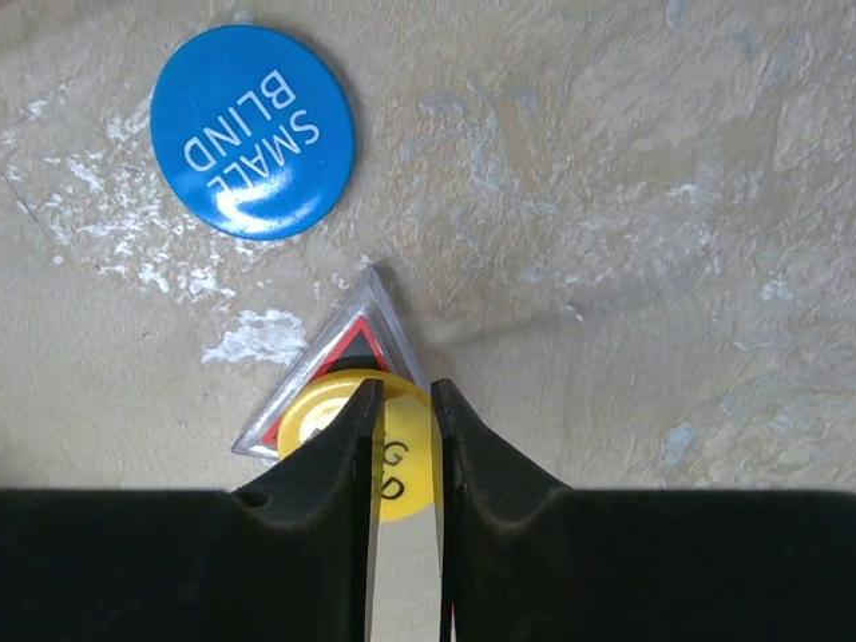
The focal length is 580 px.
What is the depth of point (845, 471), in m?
0.169
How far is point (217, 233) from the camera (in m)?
0.156
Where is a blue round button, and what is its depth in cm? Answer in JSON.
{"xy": [250, 113], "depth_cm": 13.6}
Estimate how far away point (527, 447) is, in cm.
17.6
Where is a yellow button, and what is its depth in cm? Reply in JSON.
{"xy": [408, 484], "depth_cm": 15.3}
